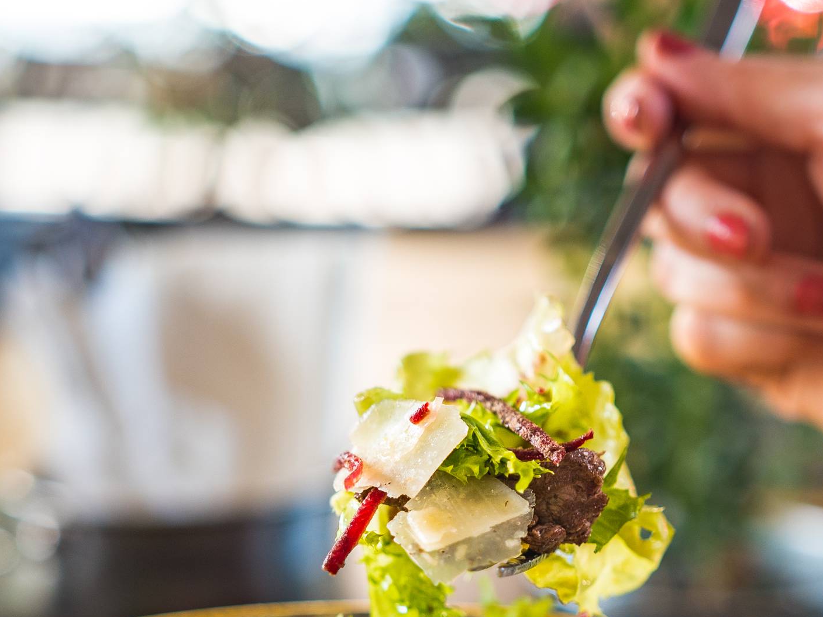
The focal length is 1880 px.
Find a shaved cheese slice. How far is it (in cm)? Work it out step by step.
Location: (462, 525)
Endpoints: (394, 538), (533, 512)
Size in pixels = √((533 − 394)² + (538 − 512)²) = 141 px
Real size ≈ 2.4 cm
Distance from the camera = focal length × real size ÷ size in pixels = 1880 × 2.4 ÷ 141 = 32.0 cm
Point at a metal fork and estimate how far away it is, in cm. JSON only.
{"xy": [639, 204], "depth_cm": 45.0}
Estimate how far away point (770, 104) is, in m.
0.487
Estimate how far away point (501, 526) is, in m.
0.330
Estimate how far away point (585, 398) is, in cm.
34.8
